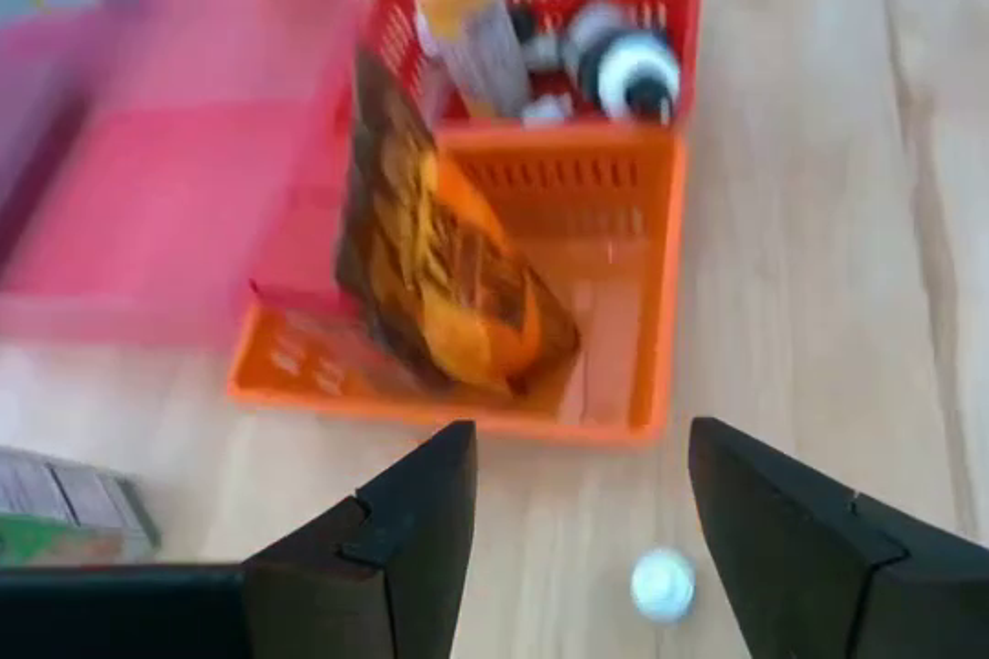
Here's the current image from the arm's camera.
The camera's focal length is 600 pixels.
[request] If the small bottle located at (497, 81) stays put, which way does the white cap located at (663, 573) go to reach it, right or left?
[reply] Left
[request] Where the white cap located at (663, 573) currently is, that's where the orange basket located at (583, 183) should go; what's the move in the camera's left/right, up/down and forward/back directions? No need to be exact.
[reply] Right 0.02 meters, down 0.13 meters, back 0.04 meters
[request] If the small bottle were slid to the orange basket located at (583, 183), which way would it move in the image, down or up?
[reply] Down
